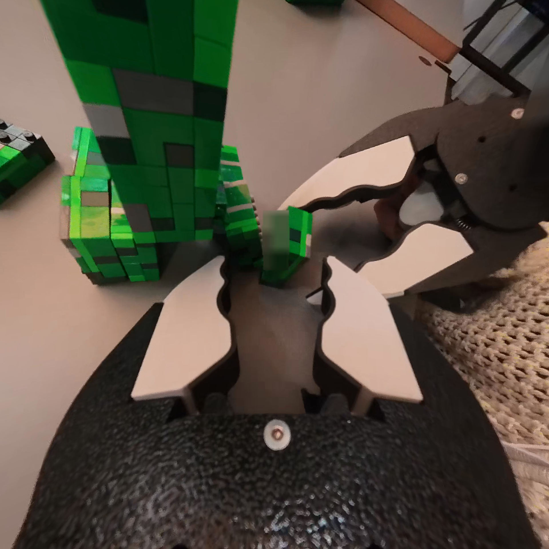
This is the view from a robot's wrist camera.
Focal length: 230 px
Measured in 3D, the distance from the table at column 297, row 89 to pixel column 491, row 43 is 381 cm.
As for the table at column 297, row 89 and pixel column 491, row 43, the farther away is pixel column 491, row 43.
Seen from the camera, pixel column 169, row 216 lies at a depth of 9 cm.
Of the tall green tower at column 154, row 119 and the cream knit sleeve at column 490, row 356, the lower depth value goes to the tall green tower.
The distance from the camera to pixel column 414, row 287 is 13 cm.
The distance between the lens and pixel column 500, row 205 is 12 cm.
